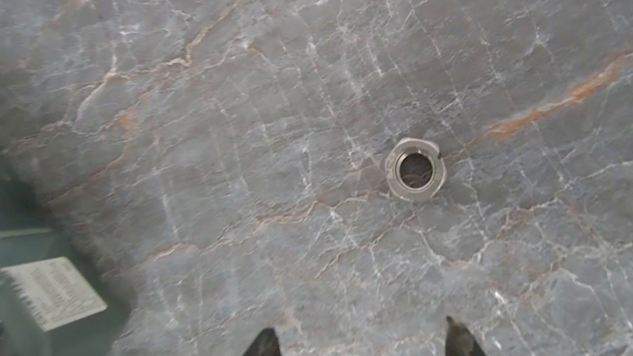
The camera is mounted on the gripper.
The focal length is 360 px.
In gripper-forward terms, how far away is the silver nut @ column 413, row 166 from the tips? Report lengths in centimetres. 7.5
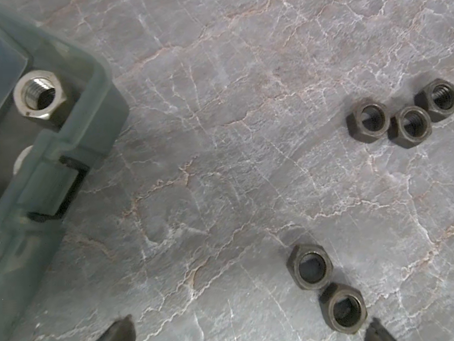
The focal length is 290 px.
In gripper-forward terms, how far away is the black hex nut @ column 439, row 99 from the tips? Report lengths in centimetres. 11.4
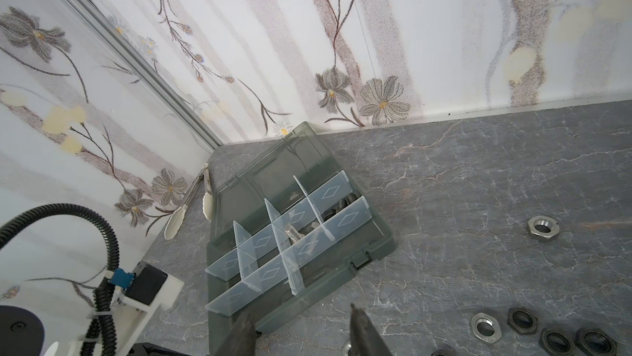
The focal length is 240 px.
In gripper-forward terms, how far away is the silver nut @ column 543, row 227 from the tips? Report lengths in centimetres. 15.7
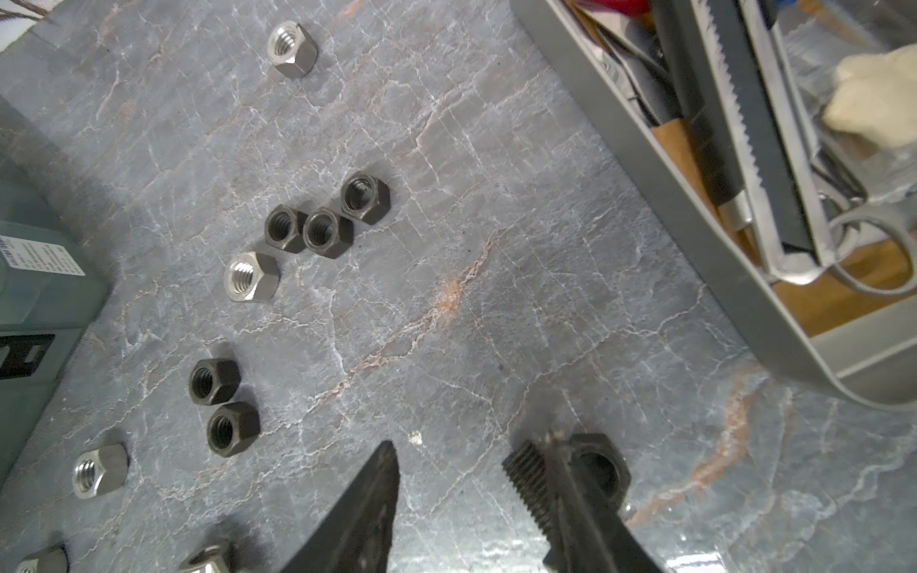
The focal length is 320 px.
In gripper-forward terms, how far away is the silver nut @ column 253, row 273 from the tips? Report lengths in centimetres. 8.6
